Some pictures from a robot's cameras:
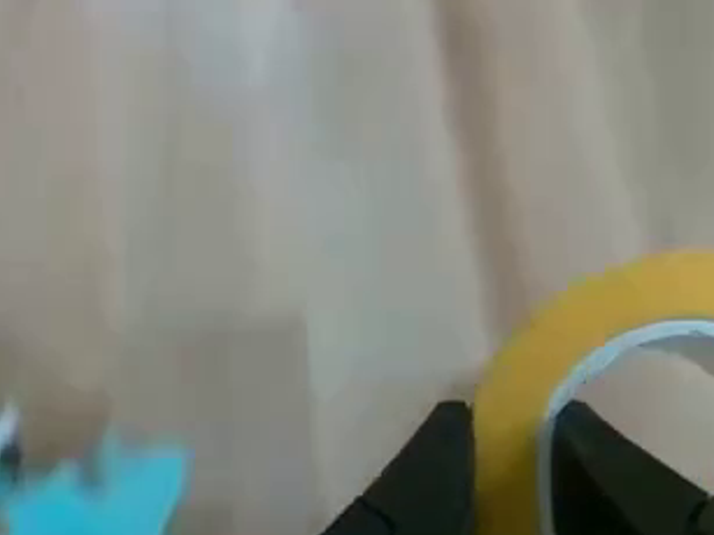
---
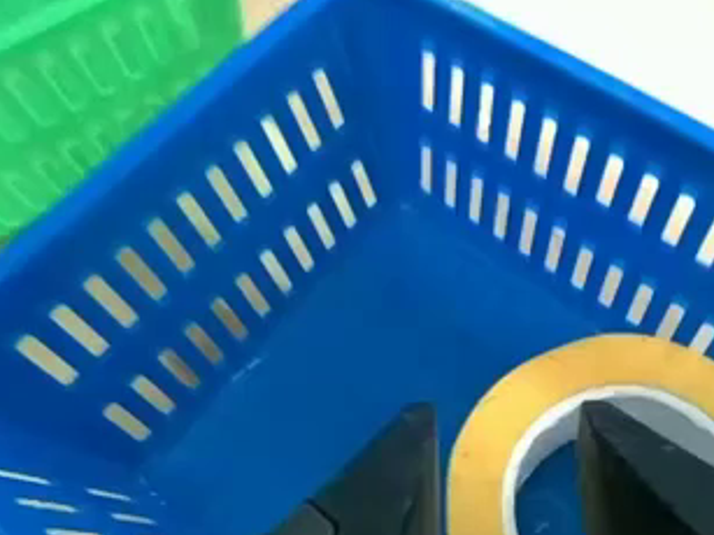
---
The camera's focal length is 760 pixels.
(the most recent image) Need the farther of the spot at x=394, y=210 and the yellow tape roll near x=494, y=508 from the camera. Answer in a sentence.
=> The spot at x=394, y=210 is deeper.
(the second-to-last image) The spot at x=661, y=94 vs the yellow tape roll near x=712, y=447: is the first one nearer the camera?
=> Nope.
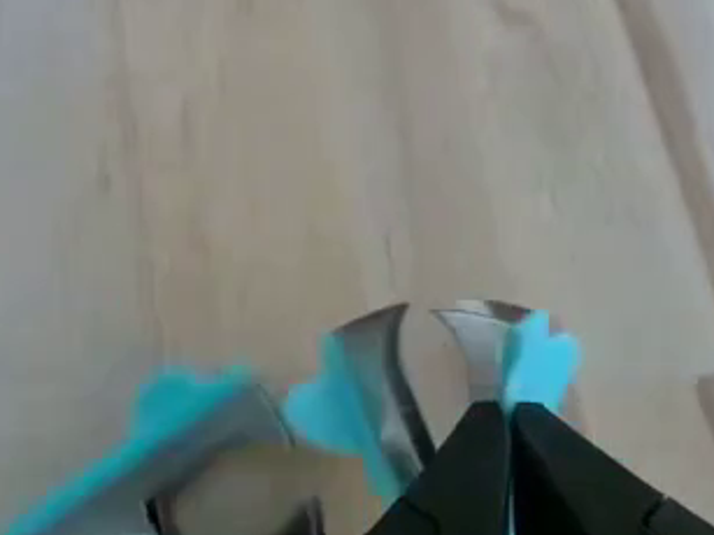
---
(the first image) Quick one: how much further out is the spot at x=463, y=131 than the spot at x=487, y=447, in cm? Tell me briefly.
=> By about 10 cm.
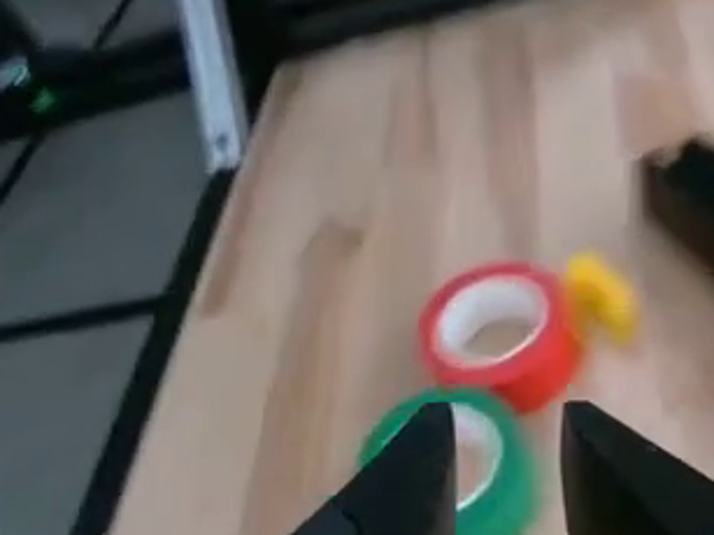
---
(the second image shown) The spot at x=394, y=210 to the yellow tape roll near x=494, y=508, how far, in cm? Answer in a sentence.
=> My estimate is 8 cm.
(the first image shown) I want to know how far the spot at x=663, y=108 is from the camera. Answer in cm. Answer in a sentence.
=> That's 20 cm.
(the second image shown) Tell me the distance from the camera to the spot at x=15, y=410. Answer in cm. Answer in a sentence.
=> It's roughly 13 cm from the lens.
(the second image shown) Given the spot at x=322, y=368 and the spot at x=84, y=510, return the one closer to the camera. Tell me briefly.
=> The spot at x=84, y=510.
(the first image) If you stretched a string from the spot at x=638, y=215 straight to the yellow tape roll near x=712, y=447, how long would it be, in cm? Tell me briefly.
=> 6 cm
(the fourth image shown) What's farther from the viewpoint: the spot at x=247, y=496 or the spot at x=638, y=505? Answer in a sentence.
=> It would be the spot at x=247, y=496.
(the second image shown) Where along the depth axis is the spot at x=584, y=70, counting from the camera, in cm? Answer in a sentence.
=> It's about 12 cm away.
